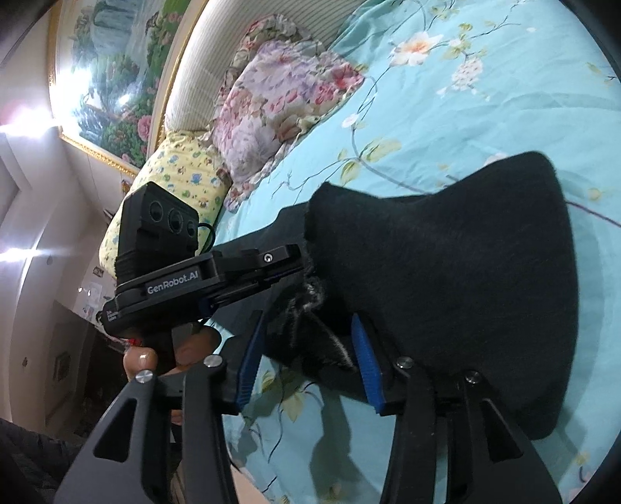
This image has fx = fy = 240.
<question>How far does the floral pillow seen at [280, 101] lie from the point of view of this shot, in m? Answer in JSON.</question>
<answer>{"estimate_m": 0.391}</answer>
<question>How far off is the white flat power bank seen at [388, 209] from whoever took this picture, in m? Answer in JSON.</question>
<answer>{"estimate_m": null}</answer>
<question>At which pixel can you see a yellow pillow, and how far away, in m? Answer in JSON.</question>
<answer>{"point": [175, 182], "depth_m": 0.590}</answer>
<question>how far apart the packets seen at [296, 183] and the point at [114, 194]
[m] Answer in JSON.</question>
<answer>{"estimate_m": null}</answer>
